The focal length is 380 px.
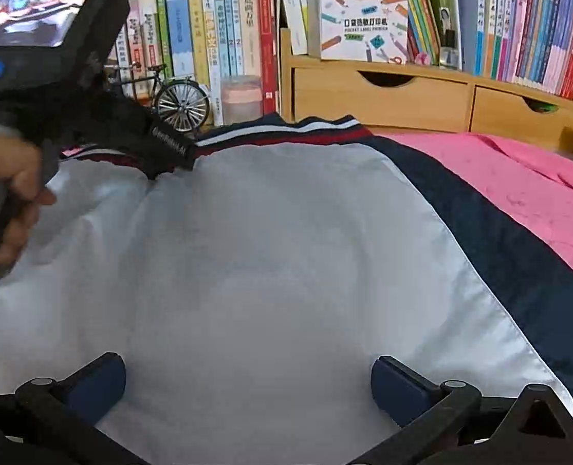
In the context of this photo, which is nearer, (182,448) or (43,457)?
(43,457)

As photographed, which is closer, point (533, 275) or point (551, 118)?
point (533, 275)

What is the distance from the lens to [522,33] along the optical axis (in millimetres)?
425

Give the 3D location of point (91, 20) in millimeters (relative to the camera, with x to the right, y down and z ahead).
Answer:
(-79, -93, 130)

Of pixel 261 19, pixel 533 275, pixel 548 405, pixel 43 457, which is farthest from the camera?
pixel 261 19

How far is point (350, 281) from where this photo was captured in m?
0.181

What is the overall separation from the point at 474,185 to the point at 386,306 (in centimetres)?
22.4

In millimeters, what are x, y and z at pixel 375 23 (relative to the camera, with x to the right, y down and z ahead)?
(110, -250, 403)

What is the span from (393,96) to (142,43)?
31.5 cm

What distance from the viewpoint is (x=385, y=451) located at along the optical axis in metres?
0.061

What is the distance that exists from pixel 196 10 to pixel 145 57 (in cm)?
8.8

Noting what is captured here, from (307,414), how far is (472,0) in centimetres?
53.6

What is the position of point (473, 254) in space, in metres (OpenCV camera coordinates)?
(0.107, 0.011, 0.202)

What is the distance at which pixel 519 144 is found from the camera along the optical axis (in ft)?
1.423

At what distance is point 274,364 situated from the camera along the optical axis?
14.4 centimetres

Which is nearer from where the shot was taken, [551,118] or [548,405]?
[548,405]

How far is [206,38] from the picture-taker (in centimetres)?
43.3

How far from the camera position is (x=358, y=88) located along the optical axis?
0.433 m

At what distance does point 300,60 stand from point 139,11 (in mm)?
208

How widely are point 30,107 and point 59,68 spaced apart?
2.6 cm

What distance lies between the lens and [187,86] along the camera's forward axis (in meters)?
0.437

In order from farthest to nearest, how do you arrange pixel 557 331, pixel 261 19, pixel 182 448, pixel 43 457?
pixel 261 19 > pixel 557 331 > pixel 182 448 > pixel 43 457

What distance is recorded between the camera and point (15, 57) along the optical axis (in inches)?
4.73
